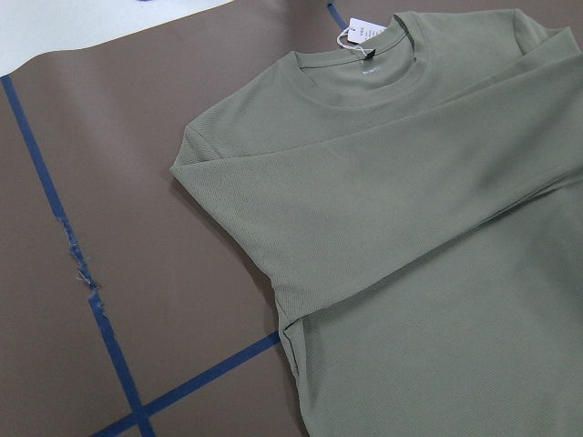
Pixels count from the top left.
camera to the surface at (395, 74) distance pls
[centimetres] 52.6 cm.
Can you measure the surface at (287, 328) to the surface at (55, 344) in centimetres? 20.2 cm.
the camera and the surface at (382, 232) more than 100 cm apart? Nope.
From this vantage point, how far off is the surface at (55, 344) in centimetres? 36.6 cm.
Which lies at the greater depth: the surface at (382, 50) or the surface at (412, 266)? The surface at (382, 50).
Is the surface at (534, 91) further back in the scene than the surface at (287, 328)? Yep.
